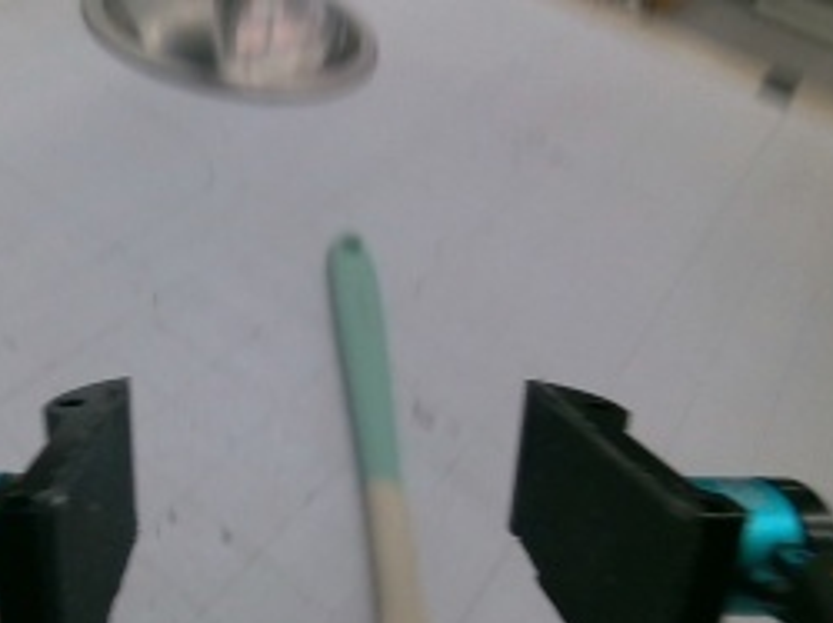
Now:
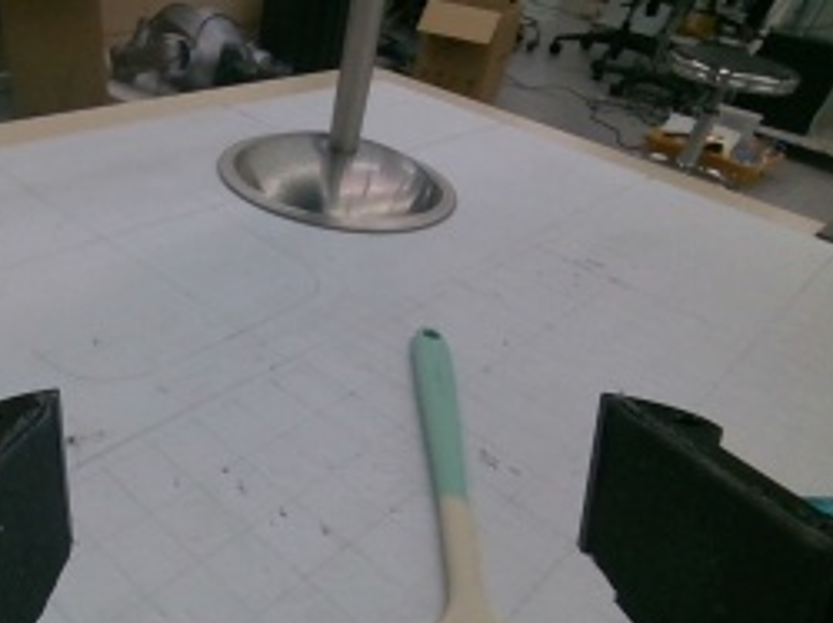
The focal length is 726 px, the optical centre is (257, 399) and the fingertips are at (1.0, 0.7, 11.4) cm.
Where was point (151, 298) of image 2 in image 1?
out of view
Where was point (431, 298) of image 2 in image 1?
[351, 190]
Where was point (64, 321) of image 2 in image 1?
out of view
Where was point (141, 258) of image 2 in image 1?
out of view
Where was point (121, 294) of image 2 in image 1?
out of view
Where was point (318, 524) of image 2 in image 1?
[217, 529]
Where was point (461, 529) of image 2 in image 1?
[392, 525]
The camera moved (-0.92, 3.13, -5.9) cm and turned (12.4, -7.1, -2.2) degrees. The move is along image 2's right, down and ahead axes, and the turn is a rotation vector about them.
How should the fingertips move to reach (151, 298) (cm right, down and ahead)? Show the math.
In image 1: out of view, so can't triangulate
Depth ≈ 32.3 cm
Right of the camera = (x − centre x) × depth / focal length = (151 − 257) × 32.3 / 726 = -4.7 cm
Down from the camera = (y − centre y) × depth / focal length = (298 − 399) × 32.3 / 726 = -4.5 cm
Offset = (right, down, depth) − fingertips = (-4.7, -4.5, 32.3) − (1.0, 0.7, 11.4) = (-5.7, -5.2, 20.9) cm
Between the fingers? no
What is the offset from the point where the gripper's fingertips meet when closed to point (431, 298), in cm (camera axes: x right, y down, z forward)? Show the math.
In image 1: (351, 190)
Lens distortion: small
With the camera's turn undone = (351, 190) rotated by (-12.4, 7.1, 2.2) degrees = (444, 355)
Shift in y = 355 − 298 = 57 px
Pixels from centre = 355 − 399 = -44 px
Depth = (focal length × move down − pixels from centre × move ahead) / shift = (726 × 3.13 − (-44) × (-5.9)) / 57 = (2272.38 − 259.6) / 57 = 2012.78 / 57 = 35.3 cm
Right of the camera = (x − centre x) × depth / focal length = (431 − 257) × 35.3 / 726 = 8.5 cm
Down from the camera = (y − centre y) × depth / focal length = (298 − 399) × 35.3 / 726 = -4.9 cm
Offset = (right, down, depth) − fingertips = (8.5, -4.9, 35.3) − (1.0, 0.7, 11.4) = (7.5, -5.6, 23.9) cm
Between the fingers? no
